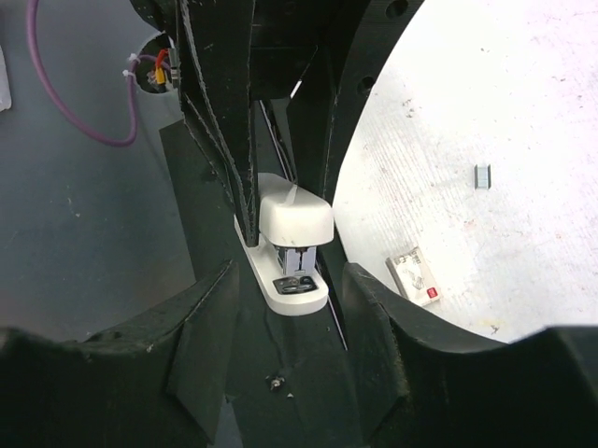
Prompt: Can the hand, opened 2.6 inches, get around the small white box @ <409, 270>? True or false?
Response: True

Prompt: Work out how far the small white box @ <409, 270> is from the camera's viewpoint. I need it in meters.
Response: 0.346 meters

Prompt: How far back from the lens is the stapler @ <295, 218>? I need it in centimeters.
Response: 15.0 centimeters

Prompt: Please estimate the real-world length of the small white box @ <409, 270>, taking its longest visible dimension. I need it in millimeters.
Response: 49 millimeters

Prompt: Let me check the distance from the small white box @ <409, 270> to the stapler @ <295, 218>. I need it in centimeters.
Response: 22.8 centimeters

